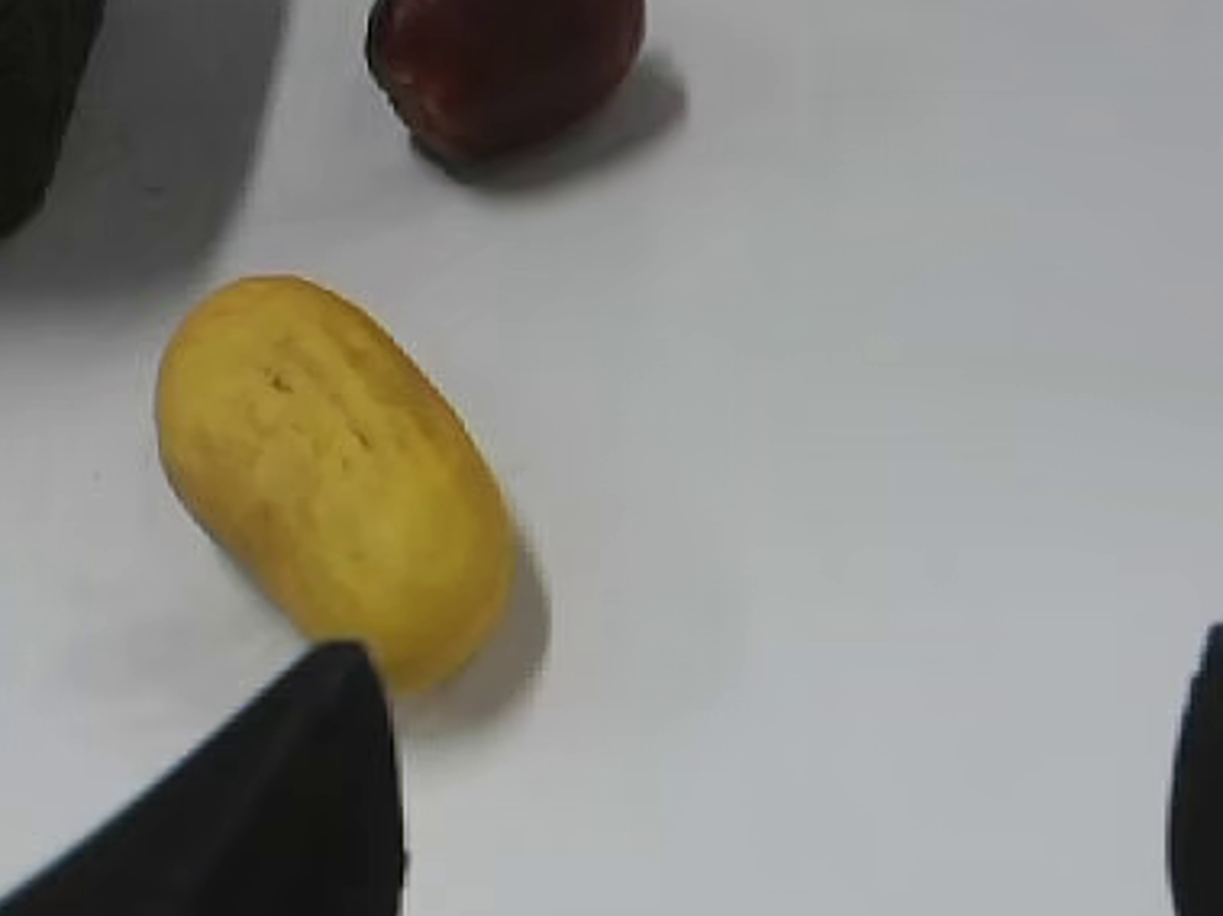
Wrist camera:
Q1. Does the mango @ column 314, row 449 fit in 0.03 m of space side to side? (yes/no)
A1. no

